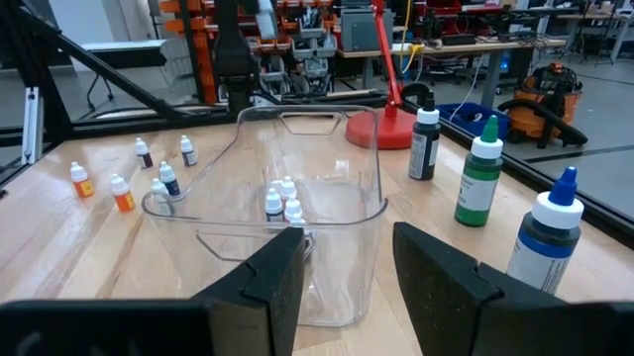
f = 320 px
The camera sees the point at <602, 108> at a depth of 2.863m.
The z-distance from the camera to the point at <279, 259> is 0.075m.
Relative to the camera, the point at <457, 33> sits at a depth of 2.689m.
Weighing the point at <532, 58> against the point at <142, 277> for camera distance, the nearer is the point at <142, 277>.
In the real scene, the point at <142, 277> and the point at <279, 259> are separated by 0.285m, point to point.
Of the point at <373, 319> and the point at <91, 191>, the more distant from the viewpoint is the point at <91, 191>.
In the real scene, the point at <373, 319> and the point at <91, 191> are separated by 0.422m, point to point.
